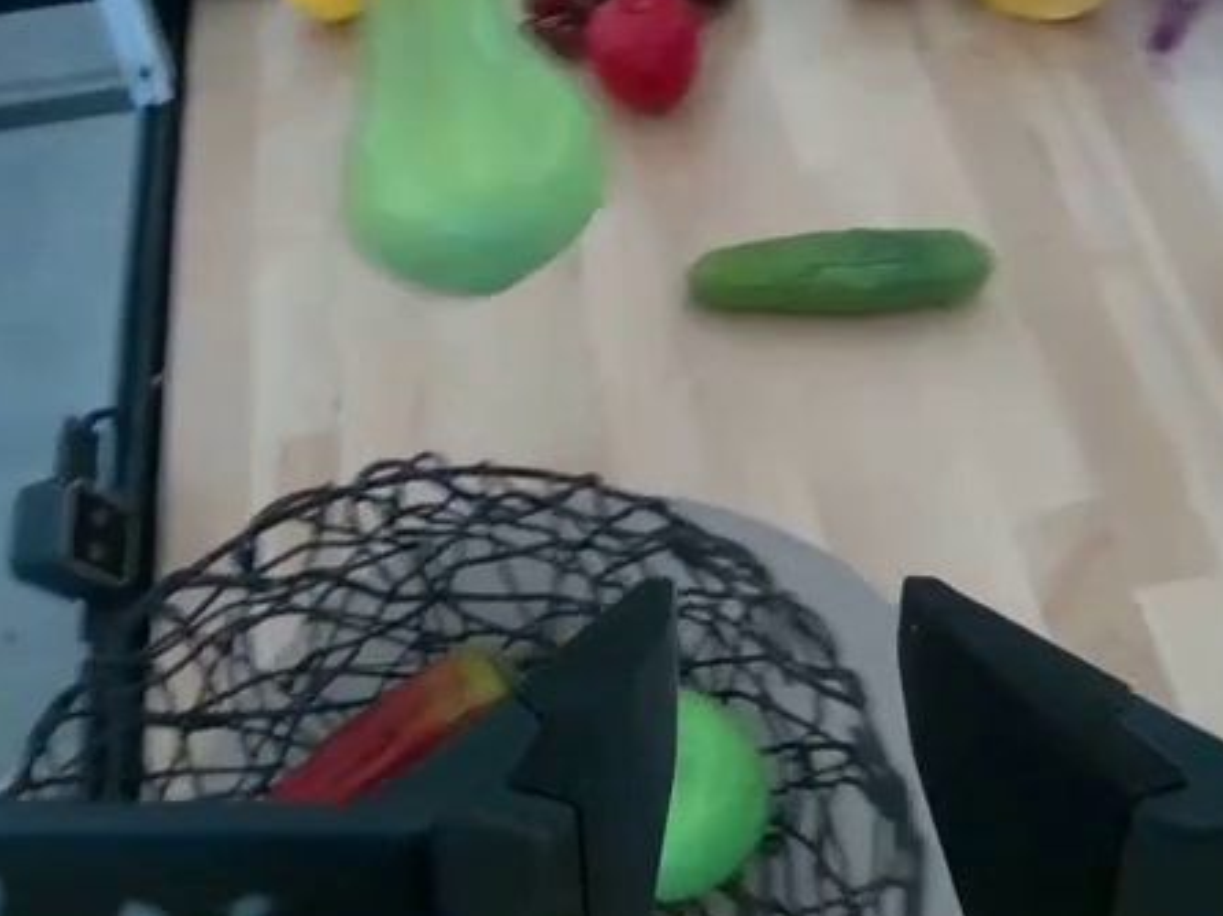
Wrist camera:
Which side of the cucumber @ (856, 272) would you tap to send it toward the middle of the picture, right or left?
Right
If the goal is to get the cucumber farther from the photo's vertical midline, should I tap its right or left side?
Left
